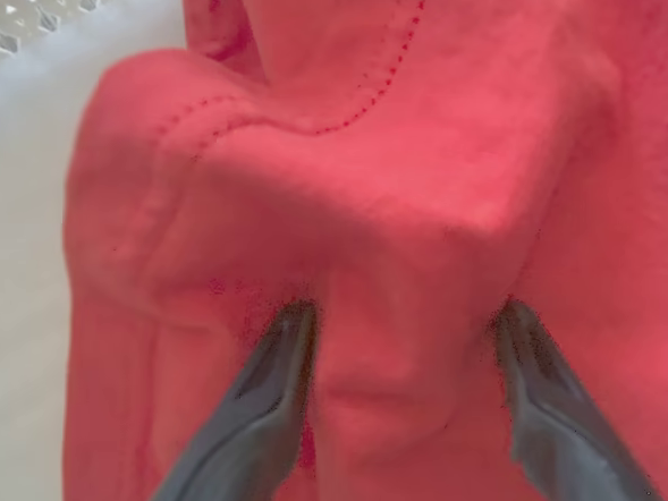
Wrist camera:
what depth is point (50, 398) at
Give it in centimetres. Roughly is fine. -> 15 cm.
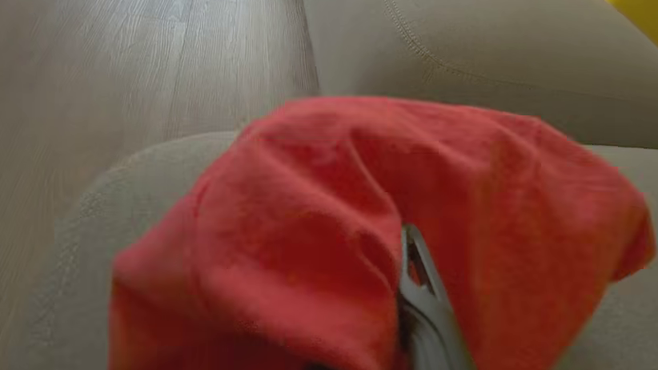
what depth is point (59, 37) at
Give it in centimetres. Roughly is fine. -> 87 cm.
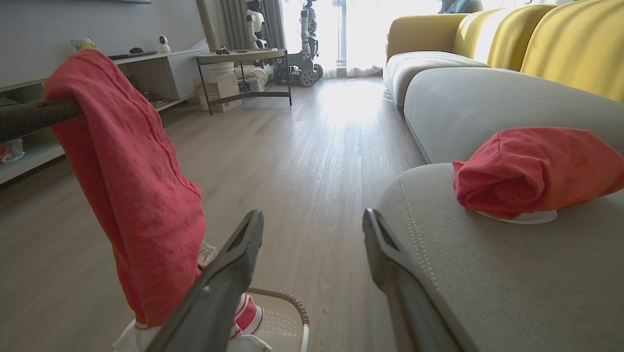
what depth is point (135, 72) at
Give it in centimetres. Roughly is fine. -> 204 cm.
